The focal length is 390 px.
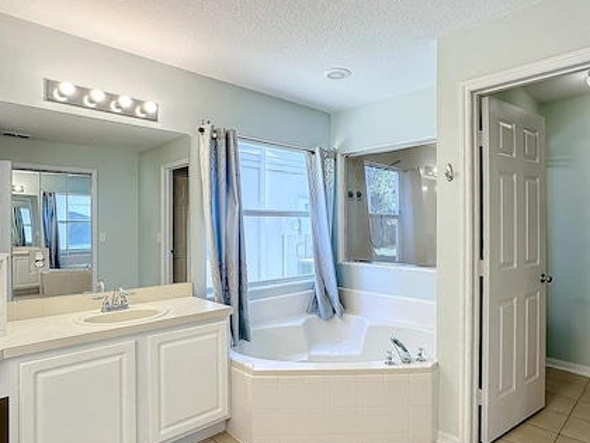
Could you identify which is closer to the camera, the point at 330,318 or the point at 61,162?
the point at 61,162

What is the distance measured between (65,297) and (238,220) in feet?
3.74

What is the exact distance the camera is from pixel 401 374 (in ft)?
7.12

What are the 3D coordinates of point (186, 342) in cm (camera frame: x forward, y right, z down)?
(220, -60, 68)

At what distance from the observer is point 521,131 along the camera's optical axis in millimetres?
2377

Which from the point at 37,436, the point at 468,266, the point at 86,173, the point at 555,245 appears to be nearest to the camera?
the point at 37,436

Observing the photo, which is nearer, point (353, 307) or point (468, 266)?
point (468, 266)

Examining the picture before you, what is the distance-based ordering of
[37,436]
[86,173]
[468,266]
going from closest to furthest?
[37,436]
[468,266]
[86,173]

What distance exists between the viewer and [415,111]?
3.14m

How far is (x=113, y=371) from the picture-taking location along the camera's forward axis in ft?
6.37

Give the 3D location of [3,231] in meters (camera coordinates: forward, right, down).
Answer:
(2.13, -1.50, 0.05)

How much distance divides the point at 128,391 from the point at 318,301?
1817 mm

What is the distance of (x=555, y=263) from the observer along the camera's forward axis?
10.9 feet

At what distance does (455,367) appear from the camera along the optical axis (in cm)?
213

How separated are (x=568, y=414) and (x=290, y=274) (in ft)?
7.77

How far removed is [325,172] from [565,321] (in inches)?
99.6

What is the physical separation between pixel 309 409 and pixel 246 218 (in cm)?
172

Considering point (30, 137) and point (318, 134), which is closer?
point (30, 137)

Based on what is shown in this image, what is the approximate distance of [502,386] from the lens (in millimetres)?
2223

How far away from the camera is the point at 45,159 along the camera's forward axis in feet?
7.61

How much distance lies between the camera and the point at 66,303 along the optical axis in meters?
2.33

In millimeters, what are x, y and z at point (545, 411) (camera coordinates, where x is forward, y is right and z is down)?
(2528, 1731, 1307)

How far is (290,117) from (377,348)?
211 centimetres
